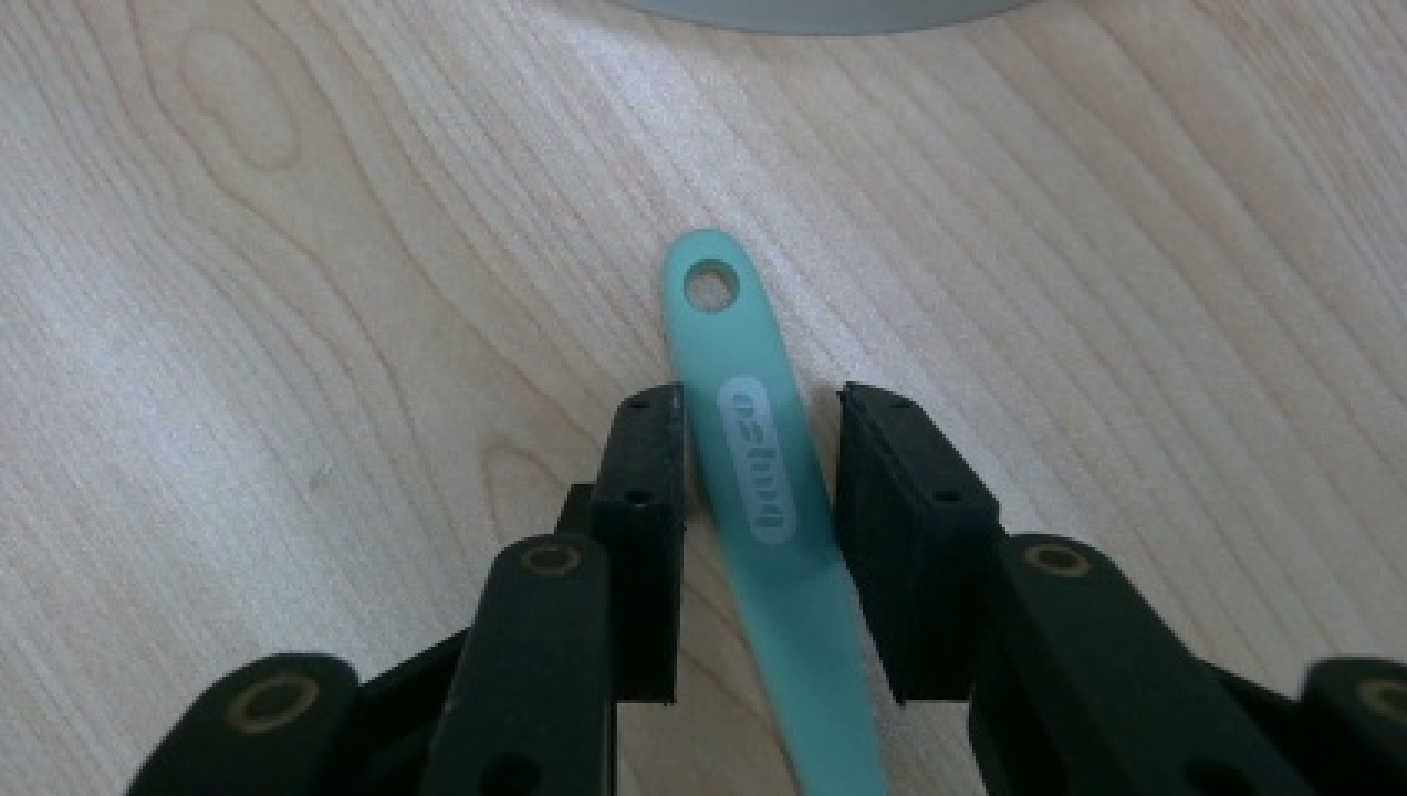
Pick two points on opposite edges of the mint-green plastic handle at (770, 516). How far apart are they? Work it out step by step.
Actual span ≈ 1.4 cm
Endpoints: (720, 530), (826, 501)
Span in the image = √((826 − 720)² + (530 − 501)²) = 110 px
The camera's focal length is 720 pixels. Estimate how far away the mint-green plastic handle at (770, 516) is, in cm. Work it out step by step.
Depth = focal length × actual span ÷ span in the image = 720 × 1.4 ÷ 110 = 9.2 cm
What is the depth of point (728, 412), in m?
0.092
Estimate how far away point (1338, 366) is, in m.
0.113
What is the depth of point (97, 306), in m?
0.110
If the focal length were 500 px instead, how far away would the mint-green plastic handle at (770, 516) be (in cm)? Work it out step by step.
Depth = focal length × actual span ÷ span in the image = 500 × 1.4 ÷ 110 = 6.4 cm
